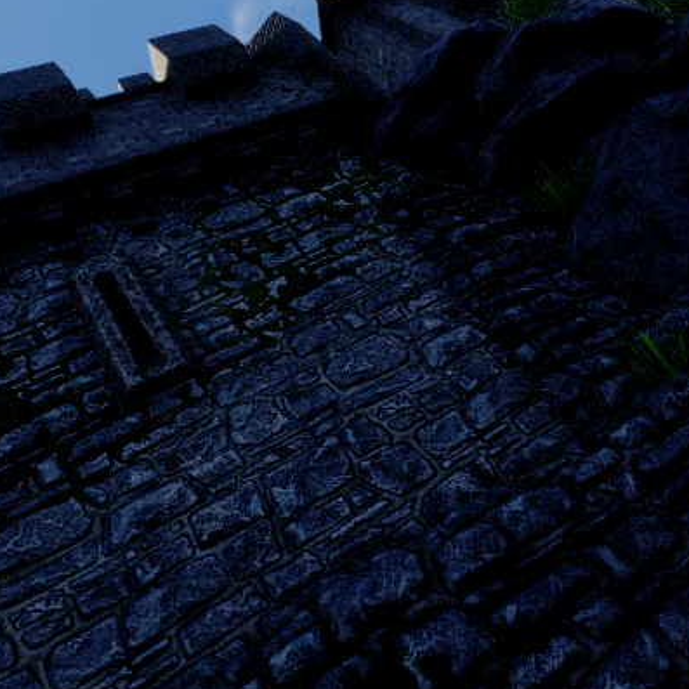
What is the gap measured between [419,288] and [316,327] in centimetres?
138

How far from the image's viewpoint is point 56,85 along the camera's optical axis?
32.4 feet

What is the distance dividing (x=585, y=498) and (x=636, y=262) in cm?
328

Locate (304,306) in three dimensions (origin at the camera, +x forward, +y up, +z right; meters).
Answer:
(6.87, 0.43, -0.46)

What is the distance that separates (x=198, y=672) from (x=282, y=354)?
10.8 feet

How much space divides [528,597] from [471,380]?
8.35 feet

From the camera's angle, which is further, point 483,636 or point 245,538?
point 245,538

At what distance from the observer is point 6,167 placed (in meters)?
9.10

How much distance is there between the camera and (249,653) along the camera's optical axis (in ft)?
13.1

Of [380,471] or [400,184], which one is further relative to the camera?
[400,184]

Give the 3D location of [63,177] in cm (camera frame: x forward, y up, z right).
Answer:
(861, 233, -400)

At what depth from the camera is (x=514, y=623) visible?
3.52 meters

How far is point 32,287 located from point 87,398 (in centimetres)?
235

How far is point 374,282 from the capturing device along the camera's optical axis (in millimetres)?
7095

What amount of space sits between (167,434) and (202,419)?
1.20 ft

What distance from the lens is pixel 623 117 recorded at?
741 cm

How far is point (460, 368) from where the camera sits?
233 inches

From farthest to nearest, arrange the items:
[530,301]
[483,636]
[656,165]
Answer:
[656,165] → [530,301] → [483,636]

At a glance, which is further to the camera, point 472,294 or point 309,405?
point 472,294

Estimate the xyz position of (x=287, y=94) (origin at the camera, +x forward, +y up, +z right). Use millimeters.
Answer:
(10353, 4291, -955)

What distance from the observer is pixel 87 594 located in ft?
14.7

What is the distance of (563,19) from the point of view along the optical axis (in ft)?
26.8

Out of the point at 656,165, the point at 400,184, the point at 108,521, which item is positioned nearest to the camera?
the point at 108,521
